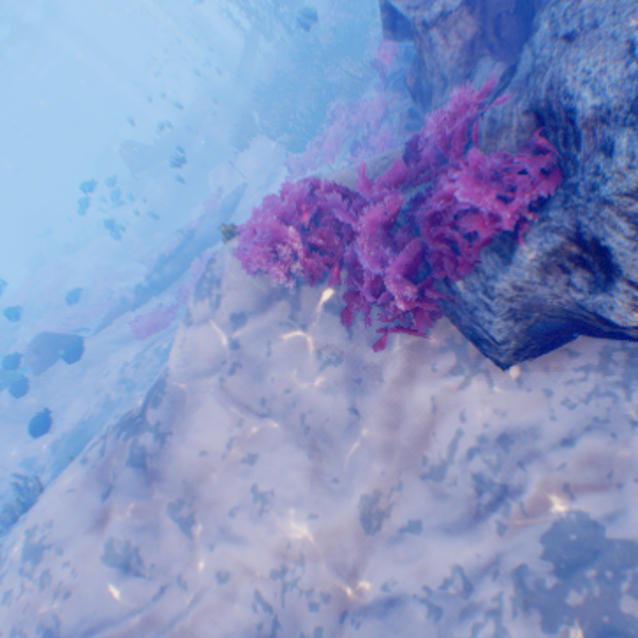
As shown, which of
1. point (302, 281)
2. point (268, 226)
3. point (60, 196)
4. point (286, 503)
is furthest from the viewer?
point (60, 196)

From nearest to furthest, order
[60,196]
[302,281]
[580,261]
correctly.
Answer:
[580,261] → [302,281] → [60,196]

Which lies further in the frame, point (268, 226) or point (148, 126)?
point (148, 126)

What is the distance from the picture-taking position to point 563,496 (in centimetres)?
490

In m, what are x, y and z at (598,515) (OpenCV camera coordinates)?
(2.45, 1.73, 4.67)

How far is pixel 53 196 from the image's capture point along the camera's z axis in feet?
231

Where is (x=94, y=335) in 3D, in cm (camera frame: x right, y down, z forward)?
(-750, 66, 1946)

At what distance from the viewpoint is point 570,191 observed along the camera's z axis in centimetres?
483

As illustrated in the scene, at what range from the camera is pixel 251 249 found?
6613 millimetres

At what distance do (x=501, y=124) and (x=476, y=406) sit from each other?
282 cm

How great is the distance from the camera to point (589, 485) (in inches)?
190

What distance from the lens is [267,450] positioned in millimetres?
6491

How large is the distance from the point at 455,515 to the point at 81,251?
121 feet

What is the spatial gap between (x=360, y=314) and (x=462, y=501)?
244 cm

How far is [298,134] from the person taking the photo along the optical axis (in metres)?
20.9

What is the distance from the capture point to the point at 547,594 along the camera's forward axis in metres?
4.53

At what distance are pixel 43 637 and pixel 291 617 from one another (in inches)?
126

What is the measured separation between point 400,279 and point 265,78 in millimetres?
26712

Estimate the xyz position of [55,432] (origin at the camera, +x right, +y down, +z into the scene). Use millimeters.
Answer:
(-7350, 3261, 16082)

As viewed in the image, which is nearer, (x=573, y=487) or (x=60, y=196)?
(x=573, y=487)

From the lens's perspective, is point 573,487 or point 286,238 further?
point 286,238

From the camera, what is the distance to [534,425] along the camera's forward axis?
5408 mm

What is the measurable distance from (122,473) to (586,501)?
5.41m
